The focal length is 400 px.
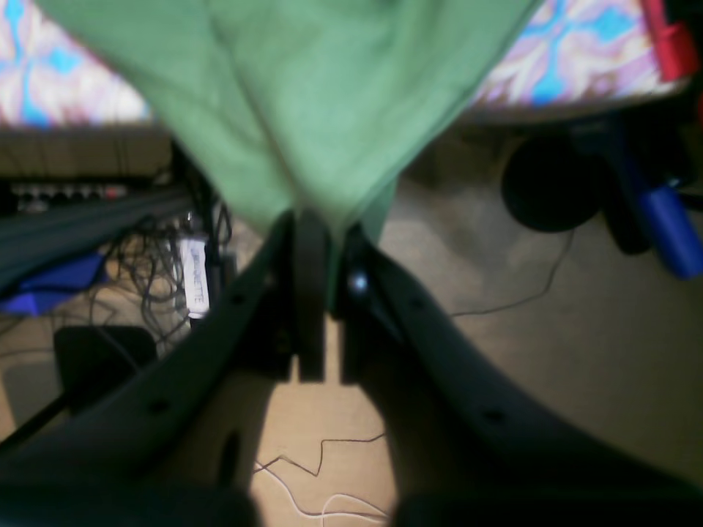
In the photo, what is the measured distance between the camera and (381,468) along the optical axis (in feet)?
3.941

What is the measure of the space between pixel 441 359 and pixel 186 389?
0.134 ft

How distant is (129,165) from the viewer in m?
0.910

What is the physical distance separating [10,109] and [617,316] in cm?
117.5

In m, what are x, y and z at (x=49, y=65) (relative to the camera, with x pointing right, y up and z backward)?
(-0.150, 0.099, -0.188)

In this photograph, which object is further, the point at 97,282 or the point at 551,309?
the point at 551,309

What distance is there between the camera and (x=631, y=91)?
0.184 m

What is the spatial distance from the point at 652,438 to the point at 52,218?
1.409 metres

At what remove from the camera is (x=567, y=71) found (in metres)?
0.182

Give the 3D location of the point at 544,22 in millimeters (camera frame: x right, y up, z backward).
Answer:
(82, 103, -177)

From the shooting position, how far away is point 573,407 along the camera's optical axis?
3.539ft

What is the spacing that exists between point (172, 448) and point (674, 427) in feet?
4.603

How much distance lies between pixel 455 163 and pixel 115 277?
0.898 metres

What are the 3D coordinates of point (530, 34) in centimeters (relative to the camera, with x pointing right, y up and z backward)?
(7.7, 9.9, -17.9)

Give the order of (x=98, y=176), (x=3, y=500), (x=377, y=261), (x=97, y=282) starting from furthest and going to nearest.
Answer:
1. (x=98, y=176)
2. (x=97, y=282)
3. (x=377, y=261)
4. (x=3, y=500)

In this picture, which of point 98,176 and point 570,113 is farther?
point 98,176

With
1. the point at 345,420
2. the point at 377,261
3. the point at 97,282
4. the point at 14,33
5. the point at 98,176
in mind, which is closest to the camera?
the point at 377,261

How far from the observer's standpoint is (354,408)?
116.8cm

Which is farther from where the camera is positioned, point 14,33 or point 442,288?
point 442,288

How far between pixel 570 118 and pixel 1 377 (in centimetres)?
162.1

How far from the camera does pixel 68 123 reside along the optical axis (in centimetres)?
19.5

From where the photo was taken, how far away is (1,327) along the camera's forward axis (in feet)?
3.736

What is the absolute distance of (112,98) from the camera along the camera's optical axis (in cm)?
19.1
